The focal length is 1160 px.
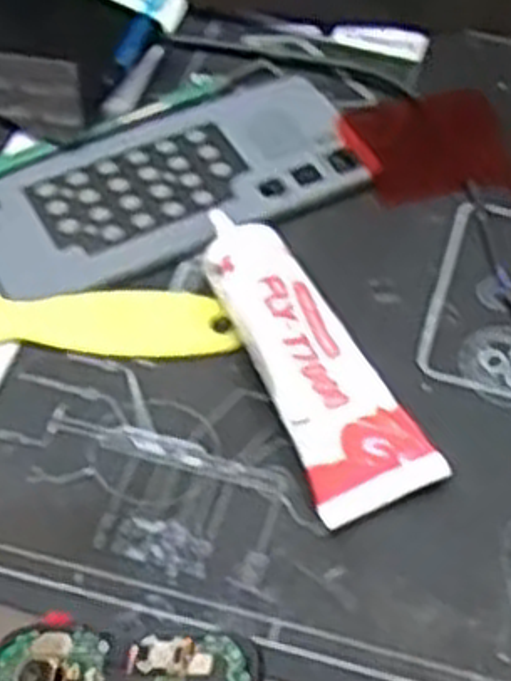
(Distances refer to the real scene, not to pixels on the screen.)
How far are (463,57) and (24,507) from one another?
0.289 metres

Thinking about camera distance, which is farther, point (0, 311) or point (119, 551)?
point (0, 311)

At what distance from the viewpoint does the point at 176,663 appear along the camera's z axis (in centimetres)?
28.9

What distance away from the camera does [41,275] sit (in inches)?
17.34

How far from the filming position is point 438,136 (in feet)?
1.594

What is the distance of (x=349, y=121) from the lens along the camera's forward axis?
1.621ft

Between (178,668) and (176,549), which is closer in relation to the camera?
(178,668)

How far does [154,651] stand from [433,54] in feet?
1.086

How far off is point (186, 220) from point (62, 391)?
0.291 ft

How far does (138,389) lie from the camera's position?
41.3 centimetres

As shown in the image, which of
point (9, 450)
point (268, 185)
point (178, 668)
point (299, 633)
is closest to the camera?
point (178, 668)

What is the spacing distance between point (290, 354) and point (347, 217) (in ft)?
0.298

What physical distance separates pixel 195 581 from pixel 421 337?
127 millimetres

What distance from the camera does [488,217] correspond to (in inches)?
18.34

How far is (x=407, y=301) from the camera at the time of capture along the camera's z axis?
438 mm

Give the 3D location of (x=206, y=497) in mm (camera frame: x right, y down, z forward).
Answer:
(-16, 53, 387)

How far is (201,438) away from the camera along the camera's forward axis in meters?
0.402

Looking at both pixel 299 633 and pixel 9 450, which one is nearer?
pixel 299 633

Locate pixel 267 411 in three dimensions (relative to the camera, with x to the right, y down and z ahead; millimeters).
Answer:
(4, 25, 404)

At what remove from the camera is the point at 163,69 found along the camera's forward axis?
0.512 m

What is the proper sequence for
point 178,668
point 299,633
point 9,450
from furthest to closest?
point 9,450 > point 299,633 > point 178,668

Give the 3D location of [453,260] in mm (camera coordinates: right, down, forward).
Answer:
(77, -31, 451)

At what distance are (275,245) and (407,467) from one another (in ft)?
0.315
